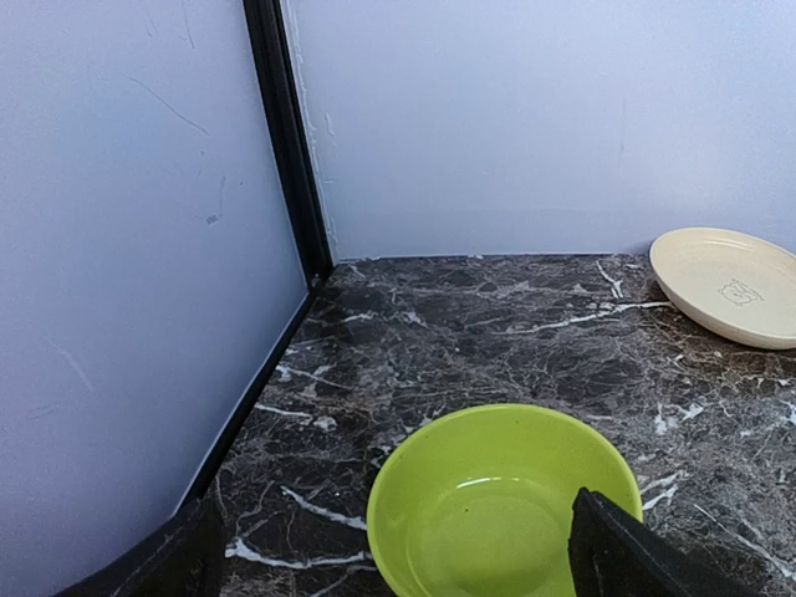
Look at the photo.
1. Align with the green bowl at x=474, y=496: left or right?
Right
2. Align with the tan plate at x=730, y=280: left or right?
Right
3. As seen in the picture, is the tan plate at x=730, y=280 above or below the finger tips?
Above
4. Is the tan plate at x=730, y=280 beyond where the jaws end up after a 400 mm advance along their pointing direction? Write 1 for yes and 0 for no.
0
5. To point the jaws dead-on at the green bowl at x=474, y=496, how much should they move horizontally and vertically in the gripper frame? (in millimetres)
40 mm to the right and 82 mm down
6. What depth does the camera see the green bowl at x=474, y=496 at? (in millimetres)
195 mm
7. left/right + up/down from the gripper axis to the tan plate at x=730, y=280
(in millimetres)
334 mm to the right and 28 mm down
